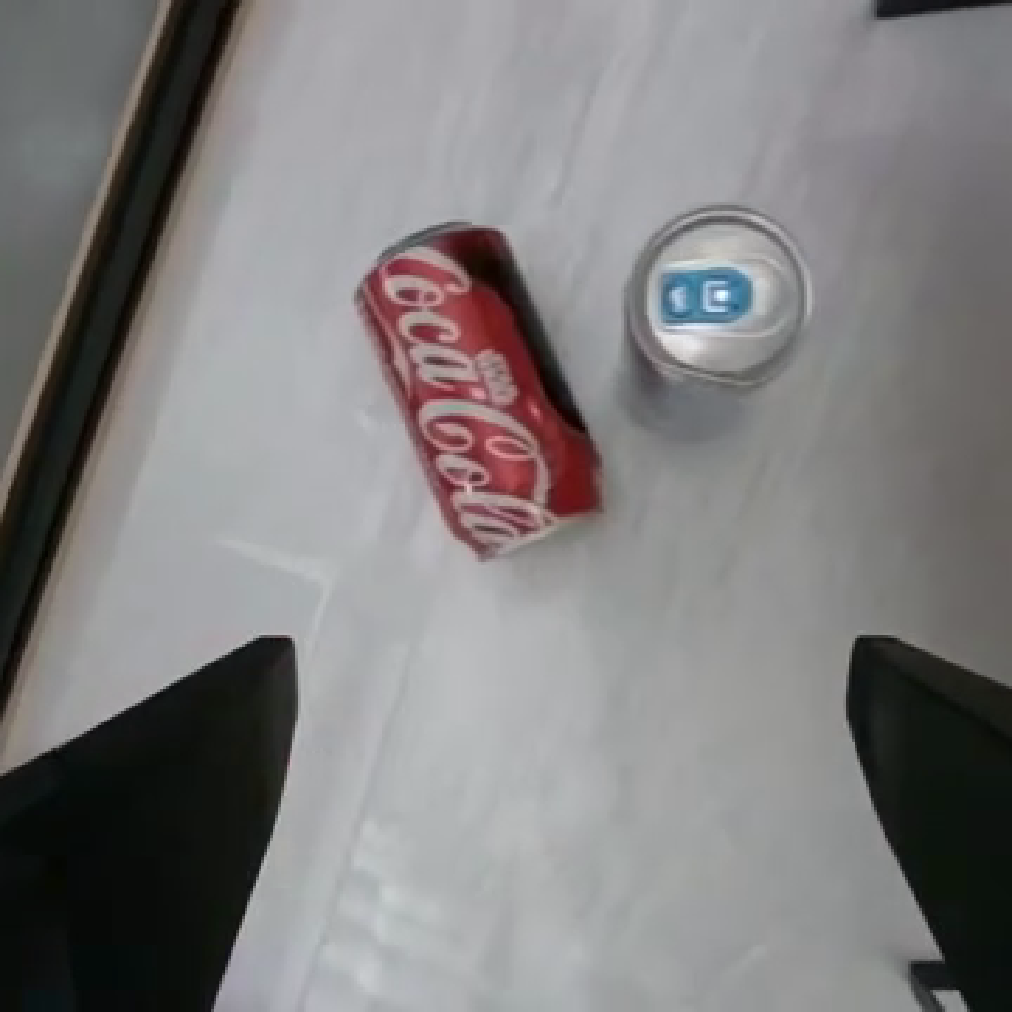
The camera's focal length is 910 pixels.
In a mirrored copy of the camera image, which side of the red Coca-Cola can at (493, 423) would the small silver can at (718, 299) appear on: left or right?
Answer:
left
If you were aiming the camera, would you swing it right or left to put the small silver can at (718, 299) dead centre?
Answer:
right
